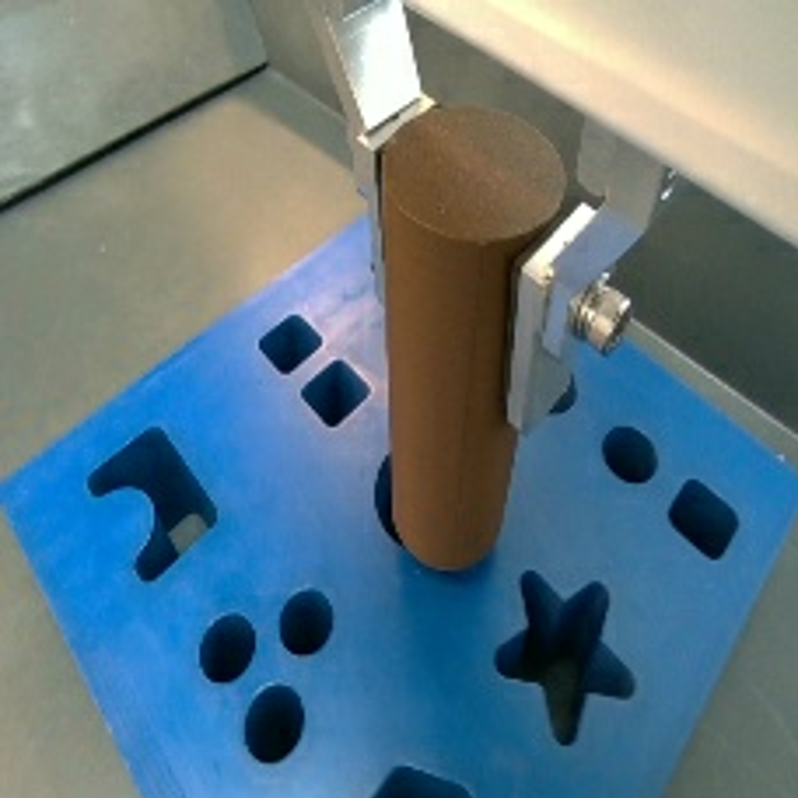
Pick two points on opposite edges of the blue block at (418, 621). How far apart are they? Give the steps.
Real span ≈ 24.4 cm
Edge pixels: (55, 445), (681, 749)
Span in the image = √((681 - 55)² + (749 - 445)²) = 696 px
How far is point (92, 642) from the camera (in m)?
0.179
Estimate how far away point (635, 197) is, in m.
0.097
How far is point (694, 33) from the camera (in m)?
0.068
